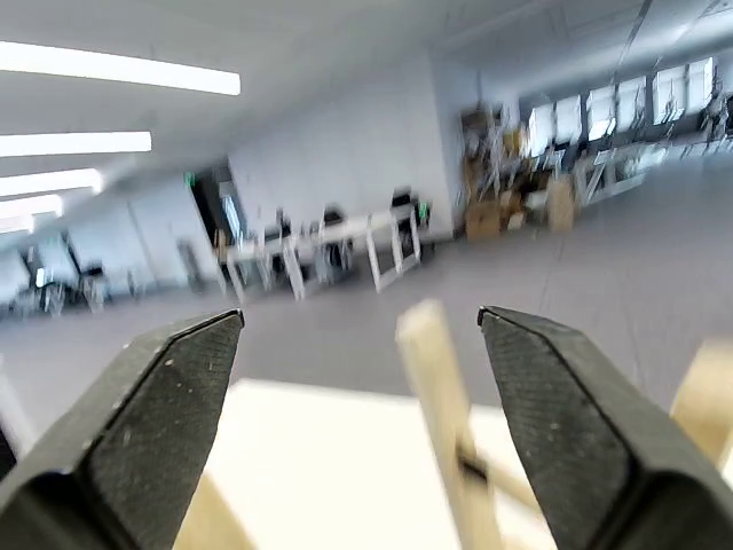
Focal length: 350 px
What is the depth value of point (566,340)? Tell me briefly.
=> About 0.068 m from the camera.
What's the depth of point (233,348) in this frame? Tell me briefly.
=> Roughly 0.098 m.
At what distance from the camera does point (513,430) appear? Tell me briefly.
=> Roughly 0.085 m from the viewpoint.
